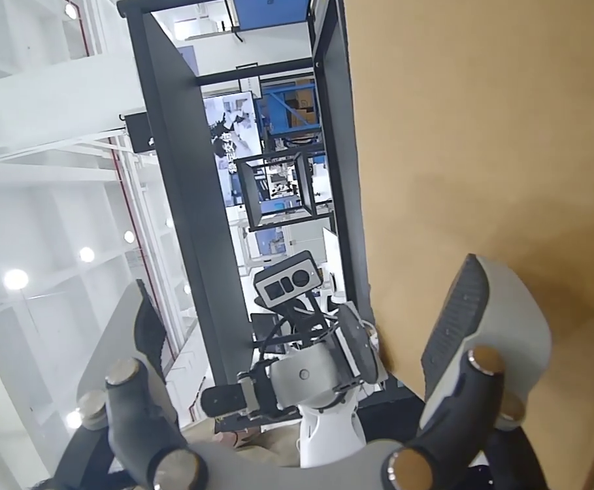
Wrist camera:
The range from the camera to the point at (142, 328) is 10.0 centimetres.
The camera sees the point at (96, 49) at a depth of 393.5 centimetres.
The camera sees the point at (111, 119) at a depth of 310.9 centimetres.
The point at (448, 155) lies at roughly 13.5 centimetres from the camera.
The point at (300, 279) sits 31.0 centimetres from the camera.
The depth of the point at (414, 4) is 13.2 centimetres.
